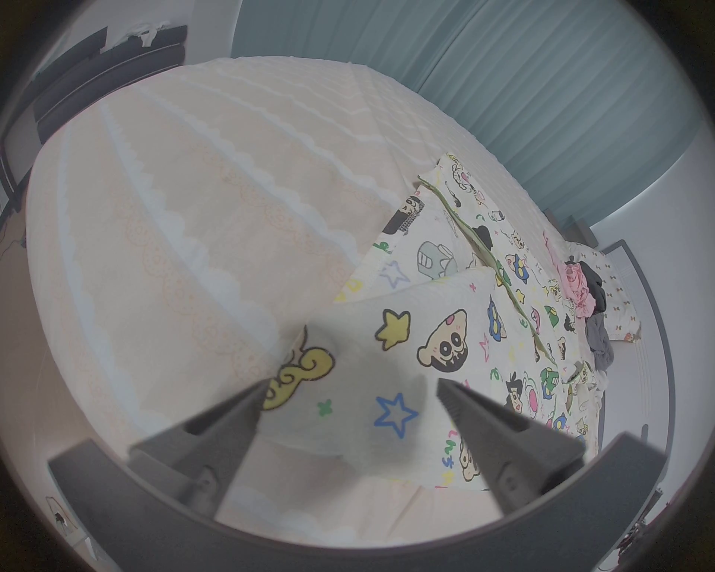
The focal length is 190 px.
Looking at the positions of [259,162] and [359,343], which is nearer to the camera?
[359,343]

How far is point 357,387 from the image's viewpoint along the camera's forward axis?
84 millimetres

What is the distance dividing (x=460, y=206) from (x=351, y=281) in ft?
0.713

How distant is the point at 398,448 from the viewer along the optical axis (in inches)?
3.23

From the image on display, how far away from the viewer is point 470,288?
0.139 m

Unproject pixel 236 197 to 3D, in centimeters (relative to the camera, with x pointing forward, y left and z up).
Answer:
(11.3, 8.3, 6.1)

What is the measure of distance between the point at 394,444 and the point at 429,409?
0.095 ft

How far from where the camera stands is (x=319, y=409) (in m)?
0.077

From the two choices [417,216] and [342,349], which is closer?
[342,349]

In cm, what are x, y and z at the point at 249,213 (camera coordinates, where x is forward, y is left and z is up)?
(11.3, 7.1, 4.8)

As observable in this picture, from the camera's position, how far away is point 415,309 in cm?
10.8

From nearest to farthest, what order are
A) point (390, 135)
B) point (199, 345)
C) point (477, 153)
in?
point (199, 345)
point (390, 135)
point (477, 153)

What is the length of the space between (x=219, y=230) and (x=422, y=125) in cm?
52.2

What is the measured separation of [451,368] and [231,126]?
11.38 inches

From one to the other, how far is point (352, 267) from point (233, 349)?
0.280 ft

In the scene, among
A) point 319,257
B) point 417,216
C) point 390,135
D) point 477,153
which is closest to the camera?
point 319,257

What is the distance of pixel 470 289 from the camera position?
13.8cm

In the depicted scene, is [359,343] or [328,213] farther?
[328,213]

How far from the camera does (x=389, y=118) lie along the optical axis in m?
0.303

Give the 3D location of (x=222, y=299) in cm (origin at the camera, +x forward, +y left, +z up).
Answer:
(8.8, 6.9, -0.7)

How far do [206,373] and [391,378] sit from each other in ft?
0.297

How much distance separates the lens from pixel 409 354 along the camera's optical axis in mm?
100

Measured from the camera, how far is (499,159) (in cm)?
97.7
